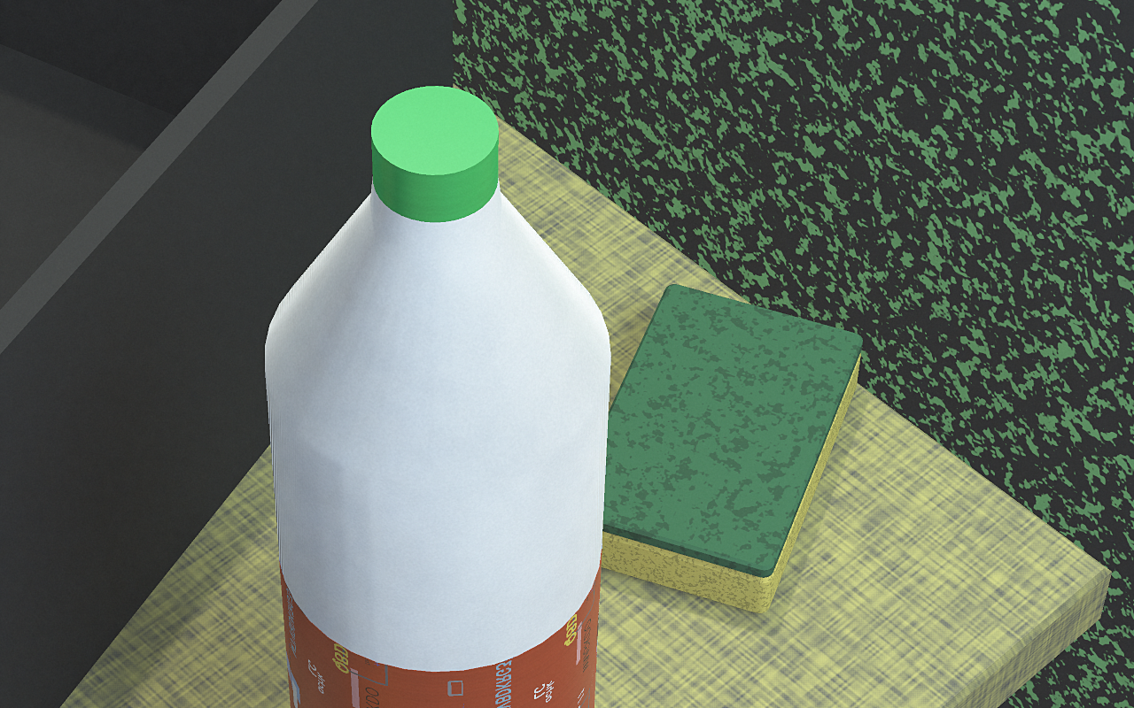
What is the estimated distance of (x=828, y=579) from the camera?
1.041 m

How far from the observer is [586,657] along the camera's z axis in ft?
2.830

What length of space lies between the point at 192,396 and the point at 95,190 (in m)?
0.174

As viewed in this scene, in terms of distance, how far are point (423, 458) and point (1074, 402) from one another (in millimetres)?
526

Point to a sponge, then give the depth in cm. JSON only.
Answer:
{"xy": [721, 444], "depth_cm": 104.5}

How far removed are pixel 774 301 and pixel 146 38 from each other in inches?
13.00

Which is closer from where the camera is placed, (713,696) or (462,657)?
(462,657)

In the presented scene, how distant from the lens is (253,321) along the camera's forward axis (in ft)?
3.355

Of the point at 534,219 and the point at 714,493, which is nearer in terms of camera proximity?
the point at 714,493

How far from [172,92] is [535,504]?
16.99 inches

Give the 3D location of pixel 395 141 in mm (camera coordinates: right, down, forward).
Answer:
(-40, -50, 732)

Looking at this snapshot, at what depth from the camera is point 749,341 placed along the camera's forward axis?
1.076 metres

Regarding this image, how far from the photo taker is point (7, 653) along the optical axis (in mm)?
950

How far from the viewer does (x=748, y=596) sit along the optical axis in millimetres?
1023

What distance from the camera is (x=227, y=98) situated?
94.3 cm

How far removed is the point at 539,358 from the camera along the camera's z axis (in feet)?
2.509

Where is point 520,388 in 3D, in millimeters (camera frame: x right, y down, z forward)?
(-11, 8, 762)

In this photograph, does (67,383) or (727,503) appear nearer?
(67,383)
